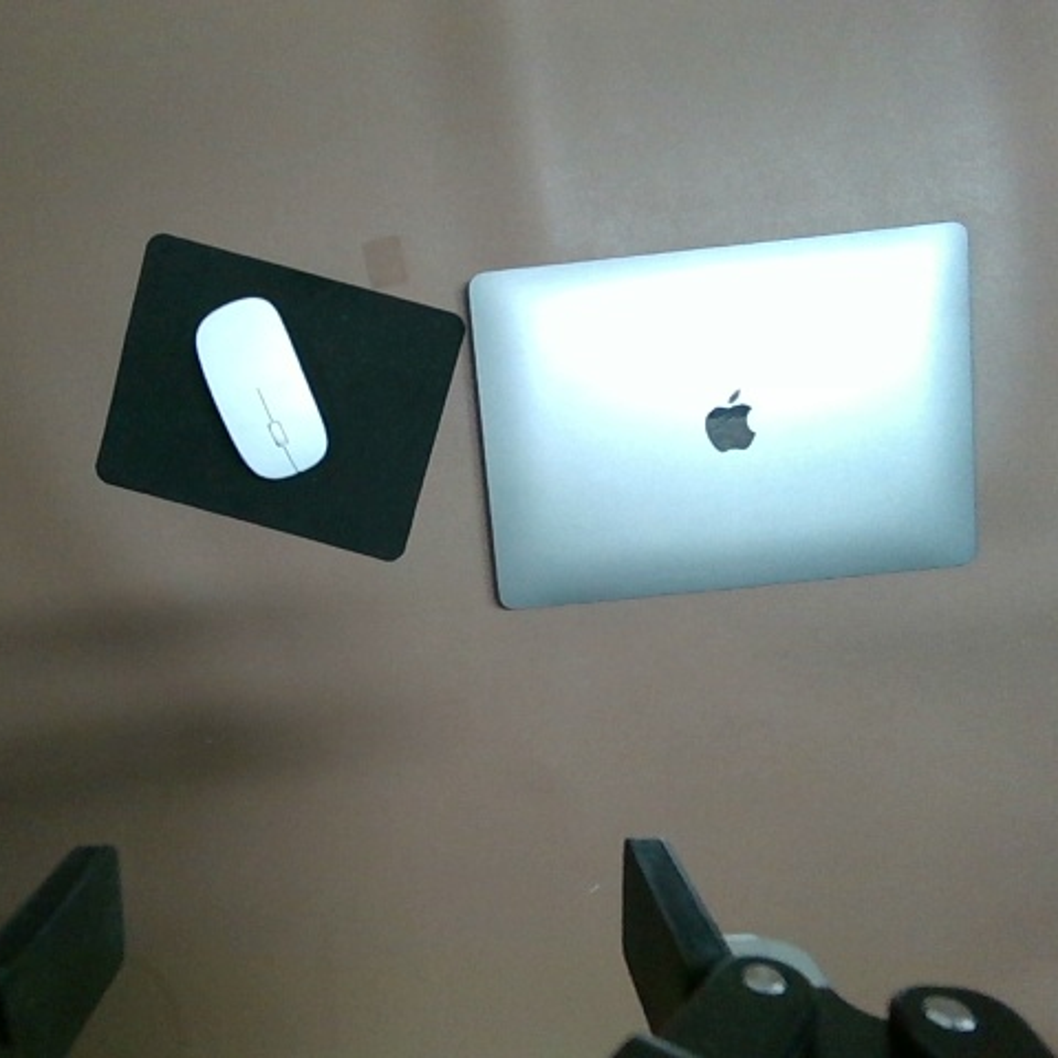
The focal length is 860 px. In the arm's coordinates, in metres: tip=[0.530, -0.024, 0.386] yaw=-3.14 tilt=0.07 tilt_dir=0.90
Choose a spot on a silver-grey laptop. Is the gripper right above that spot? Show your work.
Silver-grey laptop: pixel (735, 417)
Spot straight below the gripper: (441, 547)
Gap right in the image ≈ 0.183 m
Gap up in the image ≈ 0.081 m
Image right, in the arm's axes = (cos(yaw), sin(yaw)) = (cos(-3.14), sin(-3.14)) = (-1.000, -0.002)
Image up, in the arm's axes = (-sin(yaw), cos(yaw)) = (0.002, -1.000)
Move = gap right × image right + gap up × image up = 0.183 × (-1.000, -0.002) + 0.081 × (0.002, -1.000) = (-0.183, -0.081) m
New position = tip + move = (0.530, -0.024) + (-0.183, -0.081) = (0.347, -0.105) m
Distance to move = √((-0.183)² + (-0.081)²) = 0.200 m
Lined up (within 0.02 m)? 0.200 ≥ 0.02, so no
